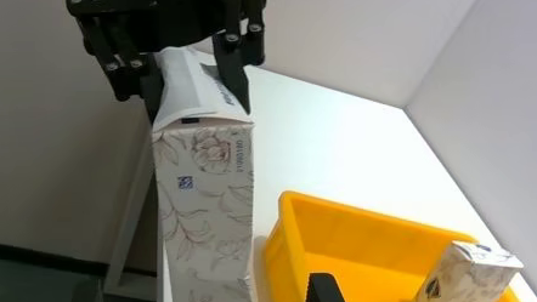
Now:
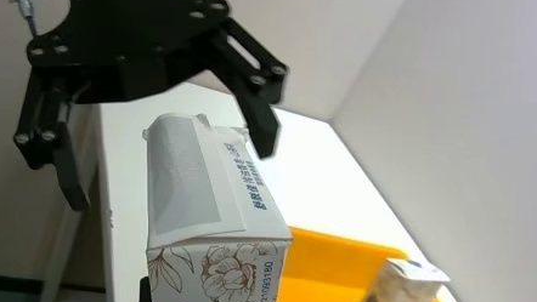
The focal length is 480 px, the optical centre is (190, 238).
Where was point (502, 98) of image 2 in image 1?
out of view
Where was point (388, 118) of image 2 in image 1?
[467, 102]
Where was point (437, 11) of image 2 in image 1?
out of view
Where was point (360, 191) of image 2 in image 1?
[432, 178]
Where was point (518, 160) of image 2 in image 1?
out of view
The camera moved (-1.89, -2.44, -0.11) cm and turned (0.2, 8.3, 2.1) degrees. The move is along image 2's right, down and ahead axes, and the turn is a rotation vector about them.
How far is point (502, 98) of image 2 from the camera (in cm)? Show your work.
Same point in image 1: out of view, so can't triangulate
Estimated depth ≈ 65.9 cm
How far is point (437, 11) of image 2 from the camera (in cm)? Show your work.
Same point in image 1: out of view, so can't triangulate
Estimated depth ≈ 78.6 cm
